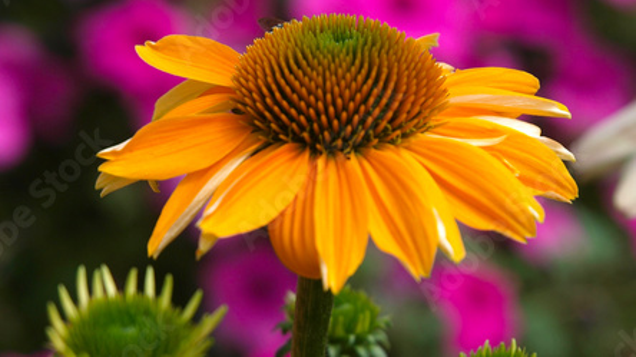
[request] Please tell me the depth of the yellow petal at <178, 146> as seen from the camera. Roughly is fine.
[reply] 25 centimetres.
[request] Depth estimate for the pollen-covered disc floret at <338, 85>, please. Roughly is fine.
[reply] 26 centimetres.
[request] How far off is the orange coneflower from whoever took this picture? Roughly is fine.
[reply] 25 centimetres.
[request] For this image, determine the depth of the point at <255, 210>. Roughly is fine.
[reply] 23 centimetres.
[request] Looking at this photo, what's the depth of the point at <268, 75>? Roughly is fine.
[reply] 25 centimetres.
